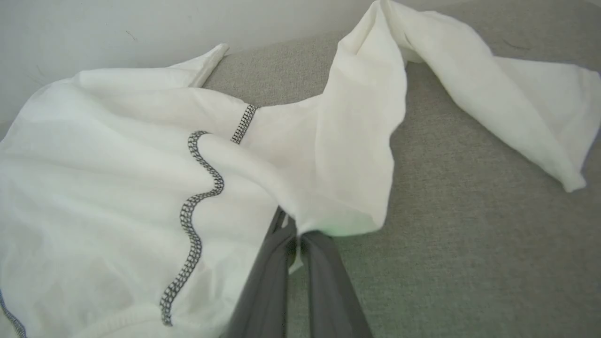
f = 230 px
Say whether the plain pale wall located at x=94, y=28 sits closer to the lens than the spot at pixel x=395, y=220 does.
nope
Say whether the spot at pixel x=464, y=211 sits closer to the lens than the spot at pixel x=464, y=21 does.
yep
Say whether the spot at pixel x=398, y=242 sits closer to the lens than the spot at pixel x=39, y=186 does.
yep
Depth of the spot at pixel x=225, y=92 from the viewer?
about 21.9 centimetres
